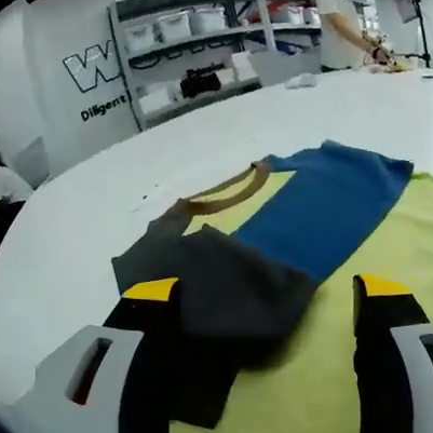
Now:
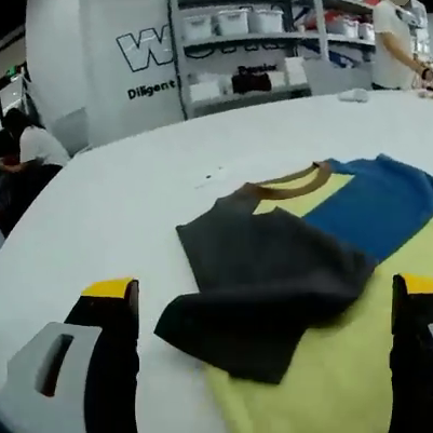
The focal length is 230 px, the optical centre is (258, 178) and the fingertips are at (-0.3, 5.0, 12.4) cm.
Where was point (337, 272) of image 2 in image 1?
[270, 298]
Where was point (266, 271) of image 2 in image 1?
[193, 303]
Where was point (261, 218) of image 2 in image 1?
[189, 240]
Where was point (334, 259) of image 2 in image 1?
[266, 282]
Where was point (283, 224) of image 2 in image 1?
[210, 244]
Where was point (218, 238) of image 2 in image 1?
[148, 268]
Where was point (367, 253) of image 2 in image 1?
[306, 271]
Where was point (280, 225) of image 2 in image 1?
[207, 245]
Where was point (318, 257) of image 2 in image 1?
[248, 281]
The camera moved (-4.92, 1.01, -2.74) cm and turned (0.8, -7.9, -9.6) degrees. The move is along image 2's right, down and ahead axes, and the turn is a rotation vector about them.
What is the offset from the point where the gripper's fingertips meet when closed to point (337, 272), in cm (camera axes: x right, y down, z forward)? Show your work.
Same point in image 1: (270, 298)
Lens distortion: too large to triangulate
Estimated depth ≈ 16.1 cm
Right of the camera ≈ 6.1 cm
Down from the camera ≈ 7.4 cm
From the fingertips = (right, down, depth) - fingertips = (6.1, 7.4, 16.1) - (-0.3, 5.0, 12.4) = (6.4, 2.4, 3.7) cm
Between the fingers? no
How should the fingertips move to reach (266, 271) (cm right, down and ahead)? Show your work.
Same point in image 1: (193, 303)
Lens distortion: too large to triangulate
Estimated depth ≈ 18.1 cm
Right of the camera ≈ 0.6 cm
Down from the camera ≈ 7.8 cm
From the fingertips = (right, down, depth) - fingertips = (0.6, 7.8, 18.1) - (-0.3, 5.0, 12.4) = (0.9, 2.8, 5.7) cm
Between the fingers? no
